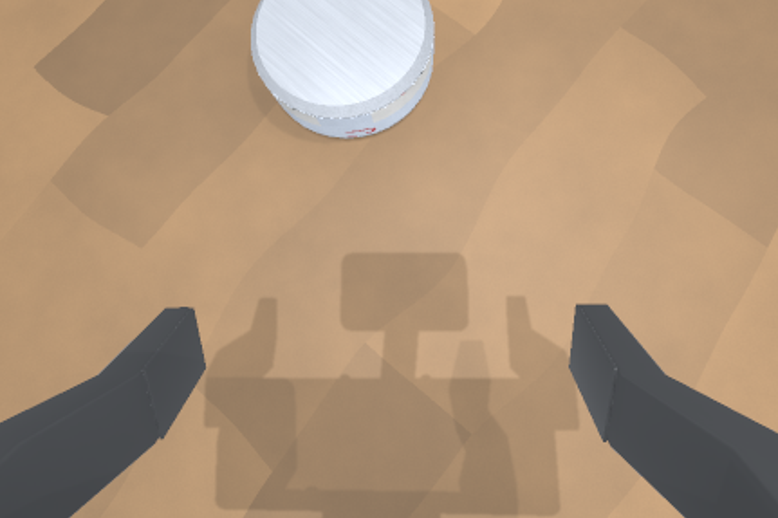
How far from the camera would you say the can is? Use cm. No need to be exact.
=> 21 cm
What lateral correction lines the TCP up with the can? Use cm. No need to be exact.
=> 2 cm to the left
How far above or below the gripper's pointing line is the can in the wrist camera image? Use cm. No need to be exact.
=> 7 cm up
